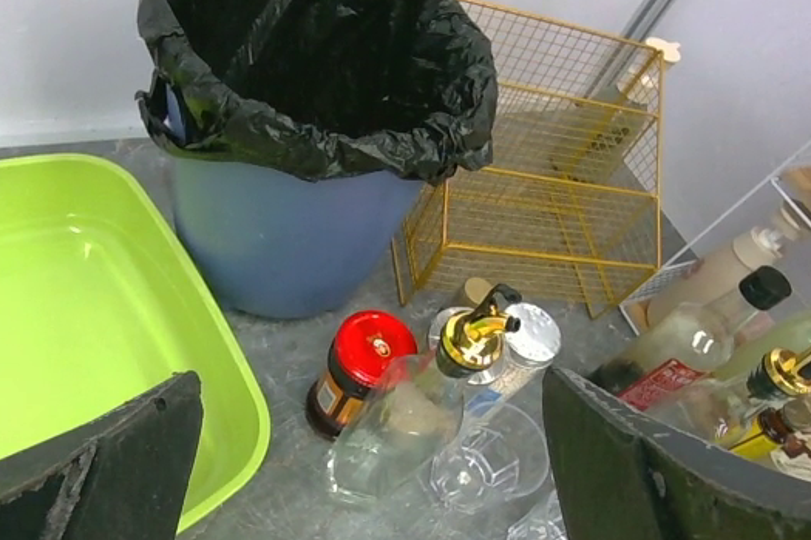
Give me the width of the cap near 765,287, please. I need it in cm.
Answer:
3.5 centimetres
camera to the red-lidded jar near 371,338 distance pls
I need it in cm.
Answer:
47.0 centimetres
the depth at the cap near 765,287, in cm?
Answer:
46.8 centimetres
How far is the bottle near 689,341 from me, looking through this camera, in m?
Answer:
0.533 metres
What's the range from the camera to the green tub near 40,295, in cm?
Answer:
54.8 centimetres
